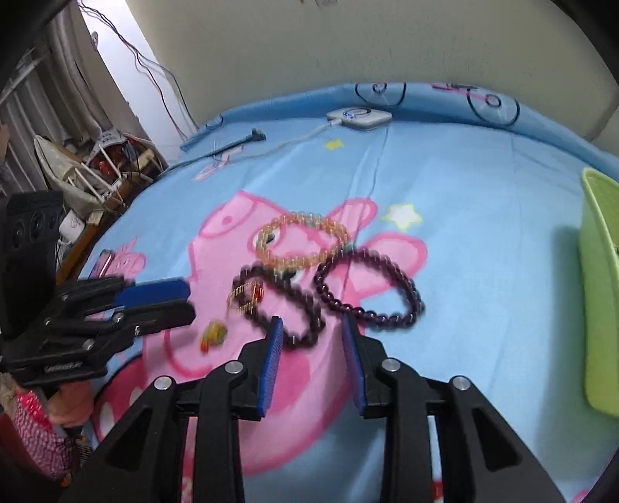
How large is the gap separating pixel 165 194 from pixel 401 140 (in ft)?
1.265

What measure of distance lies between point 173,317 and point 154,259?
15.4 cm

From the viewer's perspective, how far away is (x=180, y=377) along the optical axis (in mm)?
133

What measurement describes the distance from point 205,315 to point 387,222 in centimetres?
14.7

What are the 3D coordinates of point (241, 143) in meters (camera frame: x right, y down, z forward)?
(-0.124, -0.214, 0.370)

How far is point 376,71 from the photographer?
24.5 centimetres

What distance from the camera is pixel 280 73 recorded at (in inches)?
12.70

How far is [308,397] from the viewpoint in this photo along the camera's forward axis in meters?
0.106

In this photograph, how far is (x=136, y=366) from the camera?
150mm

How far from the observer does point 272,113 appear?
386 mm

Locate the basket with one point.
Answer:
(600, 310)

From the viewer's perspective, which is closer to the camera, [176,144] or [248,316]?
[248,316]

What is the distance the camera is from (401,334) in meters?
0.111

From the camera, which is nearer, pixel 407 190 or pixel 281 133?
pixel 407 190

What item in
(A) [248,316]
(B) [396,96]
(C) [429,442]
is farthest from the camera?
(B) [396,96]

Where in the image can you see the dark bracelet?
(303, 339)

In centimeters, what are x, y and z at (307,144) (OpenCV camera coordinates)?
(-0.6, -15.2, 27.5)

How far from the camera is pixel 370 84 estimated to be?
257 mm

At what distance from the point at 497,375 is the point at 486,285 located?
5.1 cm
